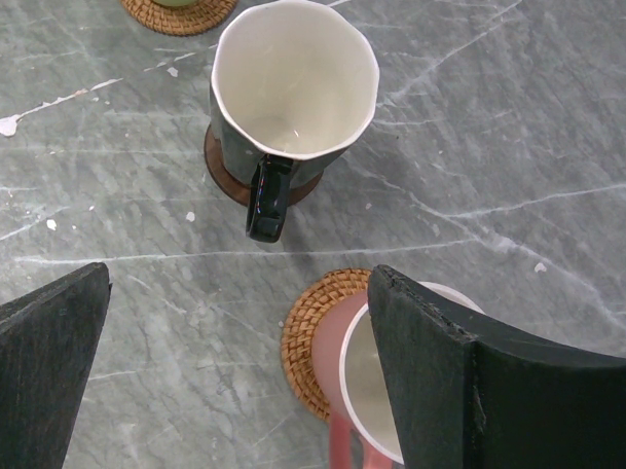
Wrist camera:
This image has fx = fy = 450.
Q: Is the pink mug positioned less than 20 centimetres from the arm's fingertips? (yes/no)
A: Yes
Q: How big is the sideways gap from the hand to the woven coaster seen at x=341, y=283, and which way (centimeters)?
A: 6.7 centimetres to the right
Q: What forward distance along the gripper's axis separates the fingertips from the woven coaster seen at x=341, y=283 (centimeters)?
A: Around 8.7 centimetres
